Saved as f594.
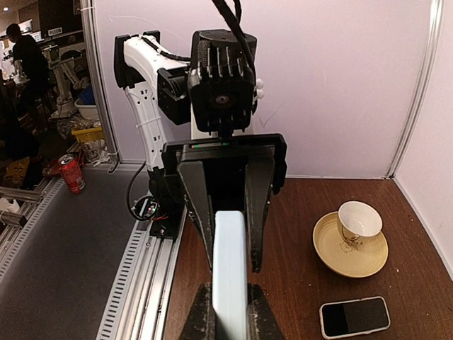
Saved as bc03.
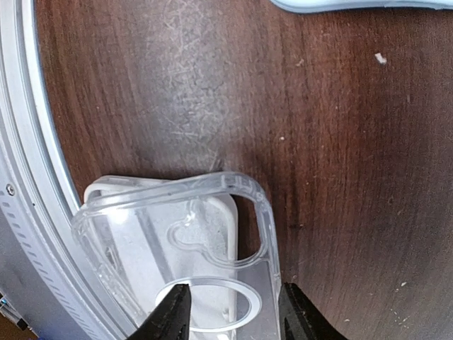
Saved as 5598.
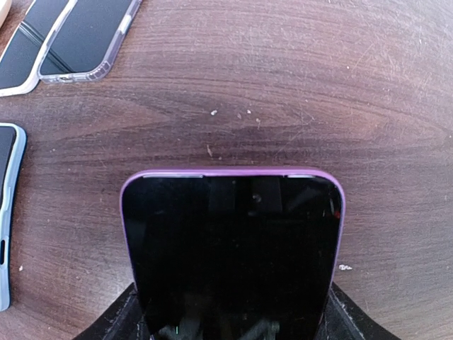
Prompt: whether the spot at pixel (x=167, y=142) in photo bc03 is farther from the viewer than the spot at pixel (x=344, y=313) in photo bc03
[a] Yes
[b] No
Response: [b] No

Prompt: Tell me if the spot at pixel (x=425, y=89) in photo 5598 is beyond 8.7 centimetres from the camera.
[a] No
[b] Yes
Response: [b] Yes

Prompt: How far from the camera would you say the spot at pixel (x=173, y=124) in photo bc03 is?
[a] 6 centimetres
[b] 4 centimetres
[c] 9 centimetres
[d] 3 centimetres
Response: [c] 9 centimetres

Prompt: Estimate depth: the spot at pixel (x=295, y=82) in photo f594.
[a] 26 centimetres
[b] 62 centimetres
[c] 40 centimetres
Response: [b] 62 centimetres

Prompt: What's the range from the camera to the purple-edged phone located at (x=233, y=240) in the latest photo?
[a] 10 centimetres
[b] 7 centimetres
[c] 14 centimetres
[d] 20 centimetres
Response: [b] 7 centimetres

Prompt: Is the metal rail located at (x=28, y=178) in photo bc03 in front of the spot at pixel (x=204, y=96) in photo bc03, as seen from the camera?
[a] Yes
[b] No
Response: [b] No

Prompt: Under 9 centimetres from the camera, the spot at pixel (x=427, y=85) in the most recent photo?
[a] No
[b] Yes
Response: [a] No

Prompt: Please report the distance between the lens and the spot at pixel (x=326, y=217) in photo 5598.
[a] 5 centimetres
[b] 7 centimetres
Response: [b] 7 centimetres

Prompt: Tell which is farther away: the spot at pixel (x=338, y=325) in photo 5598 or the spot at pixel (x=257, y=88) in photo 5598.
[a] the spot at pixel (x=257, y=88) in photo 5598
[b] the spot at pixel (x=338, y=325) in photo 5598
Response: [a] the spot at pixel (x=257, y=88) in photo 5598

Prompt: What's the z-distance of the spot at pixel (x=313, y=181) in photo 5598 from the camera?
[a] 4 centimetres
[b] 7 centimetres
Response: [b] 7 centimetres

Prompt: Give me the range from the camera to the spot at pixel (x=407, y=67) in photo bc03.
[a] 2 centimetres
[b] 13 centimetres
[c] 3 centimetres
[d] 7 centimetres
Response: [d] 7 centimetres

